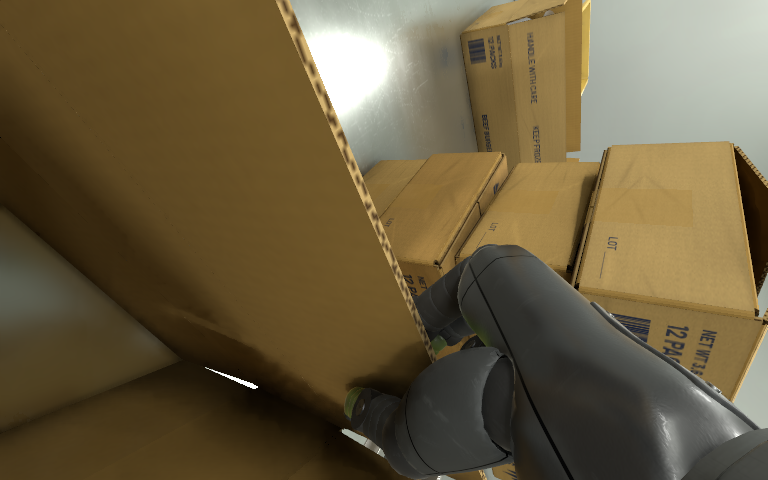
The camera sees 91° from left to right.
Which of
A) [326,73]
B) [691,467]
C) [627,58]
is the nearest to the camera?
[691,467]

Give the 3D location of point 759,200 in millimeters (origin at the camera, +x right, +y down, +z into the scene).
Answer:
(296, -31, 299)

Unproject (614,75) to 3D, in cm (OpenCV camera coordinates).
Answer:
(145.9, -104.1, 240.1)

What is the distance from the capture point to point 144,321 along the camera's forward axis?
12.32 inches

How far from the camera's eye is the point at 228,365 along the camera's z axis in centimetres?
30.0

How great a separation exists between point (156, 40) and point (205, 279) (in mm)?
118

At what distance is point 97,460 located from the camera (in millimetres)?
229

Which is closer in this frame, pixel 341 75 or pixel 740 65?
pixel 341 75

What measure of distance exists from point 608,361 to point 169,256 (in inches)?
6.97

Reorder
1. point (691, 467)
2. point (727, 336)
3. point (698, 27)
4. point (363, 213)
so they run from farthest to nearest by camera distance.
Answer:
1. point (698, 27)
2. point (727, 336)
3. point (363, 213)
4. point (691, 467)

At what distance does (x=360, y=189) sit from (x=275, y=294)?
0.080 meters

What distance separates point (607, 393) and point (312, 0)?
50.5 centimetres

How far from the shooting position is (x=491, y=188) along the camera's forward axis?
42.4 cm

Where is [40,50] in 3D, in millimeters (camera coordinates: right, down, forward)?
(-93, -51, 103)

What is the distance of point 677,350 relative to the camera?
0.837 feet

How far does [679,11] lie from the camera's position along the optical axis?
208.0cm

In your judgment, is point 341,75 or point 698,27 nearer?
point 341,75

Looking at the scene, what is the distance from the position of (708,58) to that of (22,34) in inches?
116.57

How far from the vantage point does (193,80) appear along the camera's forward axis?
0.268 ft

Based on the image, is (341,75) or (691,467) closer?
(691,467)

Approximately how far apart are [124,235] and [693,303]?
1.054ft

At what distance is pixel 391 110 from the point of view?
23.93 inches

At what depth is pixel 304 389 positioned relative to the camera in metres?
0.234
